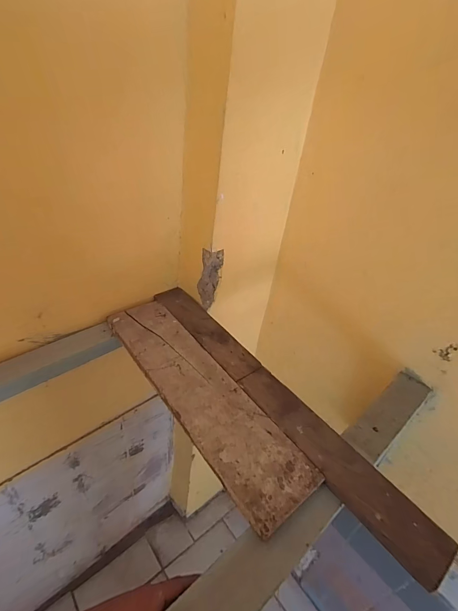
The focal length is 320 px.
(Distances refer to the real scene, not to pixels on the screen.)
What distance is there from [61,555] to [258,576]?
972 millimetres

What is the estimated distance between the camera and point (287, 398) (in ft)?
1.82

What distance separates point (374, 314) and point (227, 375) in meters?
0.36

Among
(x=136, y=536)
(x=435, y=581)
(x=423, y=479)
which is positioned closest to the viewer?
(x=435, y=581)

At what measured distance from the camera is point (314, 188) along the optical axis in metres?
0.70

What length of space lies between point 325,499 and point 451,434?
36.3 centimetres

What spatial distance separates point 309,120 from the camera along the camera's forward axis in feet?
2.17

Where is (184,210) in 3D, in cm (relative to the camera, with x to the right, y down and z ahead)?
(-9.7, -20.5, 67.3)

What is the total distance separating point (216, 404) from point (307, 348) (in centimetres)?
40.1

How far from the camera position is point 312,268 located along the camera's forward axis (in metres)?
0.79

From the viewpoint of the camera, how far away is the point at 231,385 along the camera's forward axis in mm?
562

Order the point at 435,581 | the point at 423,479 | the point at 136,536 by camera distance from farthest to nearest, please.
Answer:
the point at 136,536, the point at 423,479, the point at 435,581

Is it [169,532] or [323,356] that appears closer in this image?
[323,356]

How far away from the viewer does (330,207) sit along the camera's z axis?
702 millimetres

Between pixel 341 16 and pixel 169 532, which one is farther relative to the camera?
pixel 169 532

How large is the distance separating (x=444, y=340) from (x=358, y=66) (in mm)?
536

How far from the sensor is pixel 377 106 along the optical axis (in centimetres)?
60.3

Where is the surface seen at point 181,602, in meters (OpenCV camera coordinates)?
(-0.052, 0.320, 0.348)

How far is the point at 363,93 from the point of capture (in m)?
0.60

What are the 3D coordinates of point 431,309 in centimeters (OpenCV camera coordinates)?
(38.0, 0.8, 60.7)

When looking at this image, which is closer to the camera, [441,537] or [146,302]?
[441,537]

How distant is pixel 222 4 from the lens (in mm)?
460

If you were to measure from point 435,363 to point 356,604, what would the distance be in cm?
97.6
